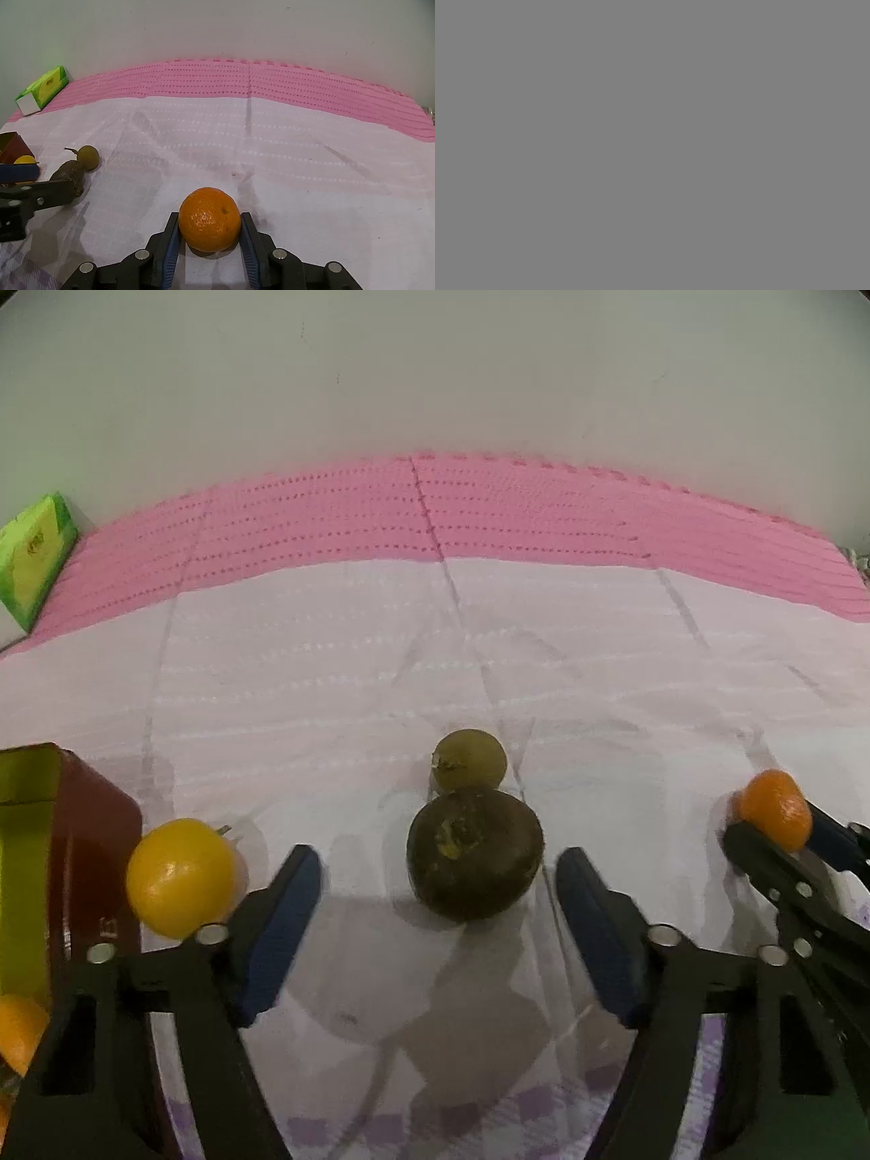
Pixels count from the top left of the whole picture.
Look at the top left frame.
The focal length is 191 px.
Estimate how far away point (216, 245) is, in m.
0.098
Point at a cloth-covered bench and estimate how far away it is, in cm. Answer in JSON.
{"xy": [273, 157], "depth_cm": 16.3}
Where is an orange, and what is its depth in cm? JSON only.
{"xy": [210, 219], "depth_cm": 9.8}
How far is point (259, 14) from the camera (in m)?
0.244
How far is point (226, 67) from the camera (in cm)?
29.6
